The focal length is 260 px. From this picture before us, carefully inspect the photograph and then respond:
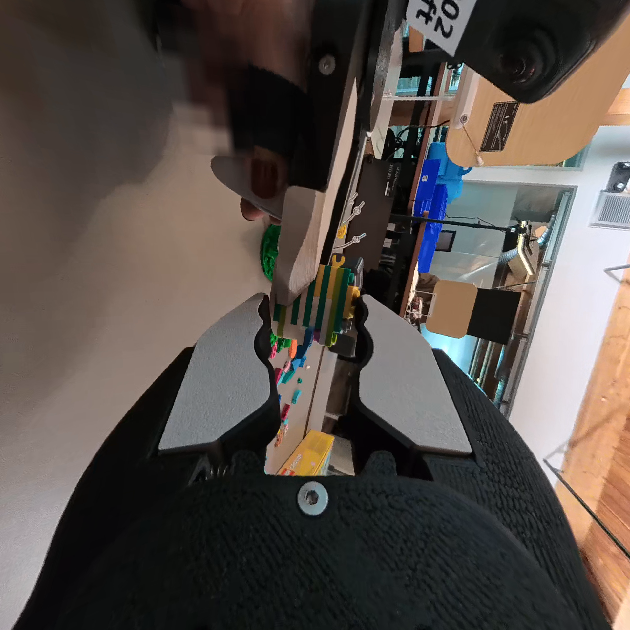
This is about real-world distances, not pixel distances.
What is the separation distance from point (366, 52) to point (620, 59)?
0.567m

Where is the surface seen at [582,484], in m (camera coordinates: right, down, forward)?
(3.172, 2.007, 3.130)

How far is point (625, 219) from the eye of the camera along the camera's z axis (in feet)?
9.698

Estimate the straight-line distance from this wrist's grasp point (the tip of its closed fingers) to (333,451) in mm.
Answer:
5280

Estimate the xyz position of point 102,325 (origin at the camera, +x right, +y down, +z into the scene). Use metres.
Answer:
(-0.113, 0.006, 0.141)

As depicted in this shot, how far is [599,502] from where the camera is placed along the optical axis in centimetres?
305.7

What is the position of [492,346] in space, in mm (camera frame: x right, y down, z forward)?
(2431, 429, 3616)

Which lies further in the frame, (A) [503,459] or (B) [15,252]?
(B) [15,252]

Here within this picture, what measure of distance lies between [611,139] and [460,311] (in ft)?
11.119

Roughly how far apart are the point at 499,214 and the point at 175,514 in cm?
438.5

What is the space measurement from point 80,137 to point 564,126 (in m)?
0.651

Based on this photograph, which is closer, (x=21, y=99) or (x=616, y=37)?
(x=21, y=99)

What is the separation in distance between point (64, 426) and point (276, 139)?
0.559 feet

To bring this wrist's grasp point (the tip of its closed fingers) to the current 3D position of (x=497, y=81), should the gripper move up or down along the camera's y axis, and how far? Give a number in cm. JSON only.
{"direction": "up", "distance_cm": 10.3}

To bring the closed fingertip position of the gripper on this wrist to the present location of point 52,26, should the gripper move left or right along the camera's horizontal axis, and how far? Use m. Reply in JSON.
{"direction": "left", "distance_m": 0.099}

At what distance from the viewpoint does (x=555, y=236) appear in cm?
329.6

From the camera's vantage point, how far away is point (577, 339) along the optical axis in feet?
10.362

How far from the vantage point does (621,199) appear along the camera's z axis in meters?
2.960

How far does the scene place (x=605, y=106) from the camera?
0.413 m

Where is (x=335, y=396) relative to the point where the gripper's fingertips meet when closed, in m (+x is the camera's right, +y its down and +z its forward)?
(0.344, 1.352, 4.210)

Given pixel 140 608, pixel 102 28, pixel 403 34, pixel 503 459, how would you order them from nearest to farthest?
pixel 140 608 → pixel 503 459 → pixel 102 28 → pixel 403 34

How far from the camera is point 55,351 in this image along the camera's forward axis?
124 millimetres

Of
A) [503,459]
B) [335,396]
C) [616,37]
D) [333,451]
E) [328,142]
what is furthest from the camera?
[333,451]

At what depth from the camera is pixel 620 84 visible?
0.393 metres

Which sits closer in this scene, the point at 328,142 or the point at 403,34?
the point at 328,142

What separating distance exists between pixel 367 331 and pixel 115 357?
14.4 cm

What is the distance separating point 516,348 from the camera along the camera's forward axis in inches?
137.56
